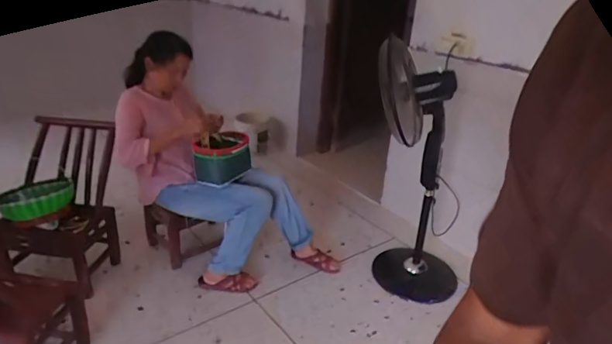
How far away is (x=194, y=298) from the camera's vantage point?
1.80m

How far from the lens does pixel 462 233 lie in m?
1.91

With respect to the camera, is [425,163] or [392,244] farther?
[392,244]

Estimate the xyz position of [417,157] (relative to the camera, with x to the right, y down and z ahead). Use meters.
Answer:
(0.609, -0.078, 2.368)

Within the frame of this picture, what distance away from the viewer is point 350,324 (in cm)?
171.4

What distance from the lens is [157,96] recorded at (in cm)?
211.5

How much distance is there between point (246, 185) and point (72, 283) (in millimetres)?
745

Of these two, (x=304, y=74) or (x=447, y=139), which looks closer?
(x=447, y=139)

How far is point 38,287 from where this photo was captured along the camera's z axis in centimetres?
150.0

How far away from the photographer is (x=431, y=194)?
5.987ft

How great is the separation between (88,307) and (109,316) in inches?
3.34

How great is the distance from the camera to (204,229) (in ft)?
7.49

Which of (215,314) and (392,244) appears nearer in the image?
(215,314)

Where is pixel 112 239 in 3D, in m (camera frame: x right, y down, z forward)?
(-0.906, 0.318, 2.040)

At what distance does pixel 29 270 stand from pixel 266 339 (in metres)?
1.11

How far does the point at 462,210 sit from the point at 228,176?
1006mm

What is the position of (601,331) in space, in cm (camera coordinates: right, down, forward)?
(15.0, 8.1, 22.1)

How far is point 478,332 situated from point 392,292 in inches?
62.54

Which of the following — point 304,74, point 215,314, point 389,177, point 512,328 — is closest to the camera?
point 512,328

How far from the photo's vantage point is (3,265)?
6.025 ft

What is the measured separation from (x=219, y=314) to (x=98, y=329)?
17.40 inches

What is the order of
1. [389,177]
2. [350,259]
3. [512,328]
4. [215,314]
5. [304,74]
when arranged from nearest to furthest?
[512,328] < [215,314] < [350,259] < [389,177] < [304,74]

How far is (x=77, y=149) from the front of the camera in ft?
8.31
